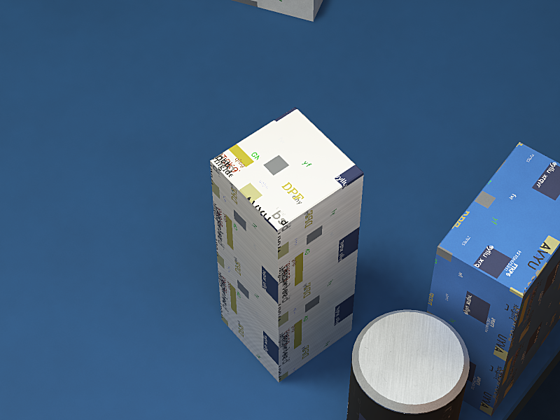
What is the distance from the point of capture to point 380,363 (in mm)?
875

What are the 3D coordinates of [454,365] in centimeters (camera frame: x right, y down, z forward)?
(10.9, 9.7, 87.4)

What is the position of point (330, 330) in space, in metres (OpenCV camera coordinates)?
(0.036, 0.085, 0.988)

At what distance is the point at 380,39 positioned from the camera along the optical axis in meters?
1.175

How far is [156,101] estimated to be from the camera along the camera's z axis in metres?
1.138

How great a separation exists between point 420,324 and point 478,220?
0.254 feet

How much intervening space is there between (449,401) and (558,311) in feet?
0.550

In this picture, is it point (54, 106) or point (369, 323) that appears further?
point (54, 106)

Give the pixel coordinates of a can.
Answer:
(407, 369)

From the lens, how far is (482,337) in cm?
90.4

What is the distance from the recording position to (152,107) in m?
1.134

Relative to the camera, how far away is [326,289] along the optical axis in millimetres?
936

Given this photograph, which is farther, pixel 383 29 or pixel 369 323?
pixel 383 29

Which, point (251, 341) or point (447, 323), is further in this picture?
point (251, 341)

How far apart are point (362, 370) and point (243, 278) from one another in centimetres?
11.0

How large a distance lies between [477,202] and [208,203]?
0.882 feet

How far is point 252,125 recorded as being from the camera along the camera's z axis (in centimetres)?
112.3

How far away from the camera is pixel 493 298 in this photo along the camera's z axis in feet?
2.831
